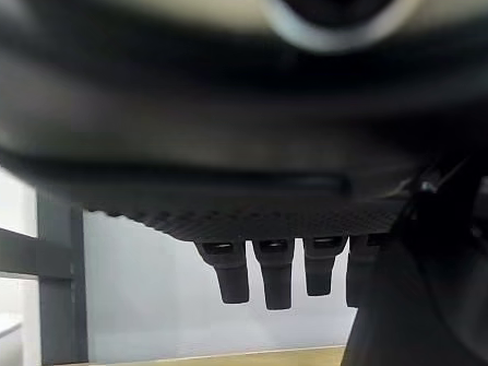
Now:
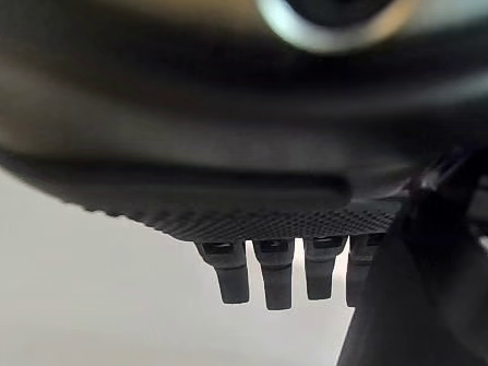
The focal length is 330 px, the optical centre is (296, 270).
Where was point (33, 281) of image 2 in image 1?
hidden
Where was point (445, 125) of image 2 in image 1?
on the gripper
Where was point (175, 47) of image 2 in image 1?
on the gripper
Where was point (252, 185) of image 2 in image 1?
on the gripper
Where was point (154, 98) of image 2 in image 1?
on the gripper
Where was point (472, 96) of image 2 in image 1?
on the gripper
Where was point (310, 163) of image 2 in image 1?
on the gripper
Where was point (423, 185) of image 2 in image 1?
on the gripper
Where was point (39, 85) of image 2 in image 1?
on the gripper
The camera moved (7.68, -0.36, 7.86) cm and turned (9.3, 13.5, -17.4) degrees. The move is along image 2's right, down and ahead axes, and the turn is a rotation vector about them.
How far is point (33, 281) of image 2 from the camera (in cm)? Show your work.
Same point in image 1: hidden, so can't triangulate
Estimated depth ≈ 17.6 cm
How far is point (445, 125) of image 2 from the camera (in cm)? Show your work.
Same point in image 1: it moves with the camera, so can't triangulate
Estimated depth ≈ 5.0 cm
